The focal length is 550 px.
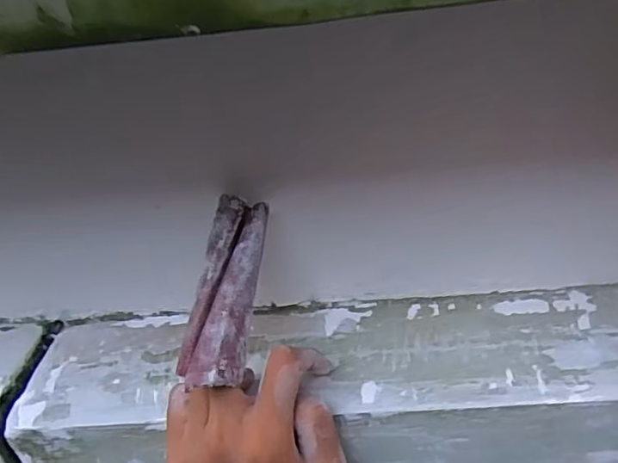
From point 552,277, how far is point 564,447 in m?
0.103

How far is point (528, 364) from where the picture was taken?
29.9cm

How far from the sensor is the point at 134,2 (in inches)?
6.53

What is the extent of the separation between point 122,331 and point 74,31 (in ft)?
0.775

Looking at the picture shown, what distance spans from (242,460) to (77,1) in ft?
0.683

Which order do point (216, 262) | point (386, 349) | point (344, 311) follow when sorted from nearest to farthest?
1. point (216, 262)
2. point (386, 349)
3. point (344, 311)

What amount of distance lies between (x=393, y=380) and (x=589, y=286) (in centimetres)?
14.6

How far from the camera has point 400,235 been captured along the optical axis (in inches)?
13.69

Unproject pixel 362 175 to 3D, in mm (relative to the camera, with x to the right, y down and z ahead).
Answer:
(34, -36, 345)

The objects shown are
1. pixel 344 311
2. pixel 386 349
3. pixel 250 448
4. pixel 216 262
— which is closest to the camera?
pixel 250 448

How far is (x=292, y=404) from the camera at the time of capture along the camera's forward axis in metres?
0.270

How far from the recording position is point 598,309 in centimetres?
32.8

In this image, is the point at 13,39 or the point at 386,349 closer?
the point at 13,39

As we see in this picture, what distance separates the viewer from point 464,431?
29.3 cm

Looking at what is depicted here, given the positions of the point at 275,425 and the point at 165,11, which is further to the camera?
the point at 275,425

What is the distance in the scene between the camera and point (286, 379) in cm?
26.8

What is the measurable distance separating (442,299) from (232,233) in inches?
5.68

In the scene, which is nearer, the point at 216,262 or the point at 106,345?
the point at 216,262

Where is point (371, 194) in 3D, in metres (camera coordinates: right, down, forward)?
(0.039, -0.023, 0.344)

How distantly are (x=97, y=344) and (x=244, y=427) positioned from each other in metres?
0.141

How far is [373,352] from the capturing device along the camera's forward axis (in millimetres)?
320

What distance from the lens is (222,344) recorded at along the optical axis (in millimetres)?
263

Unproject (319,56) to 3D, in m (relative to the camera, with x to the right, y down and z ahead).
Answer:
(0.007, -0.109, 0.341)
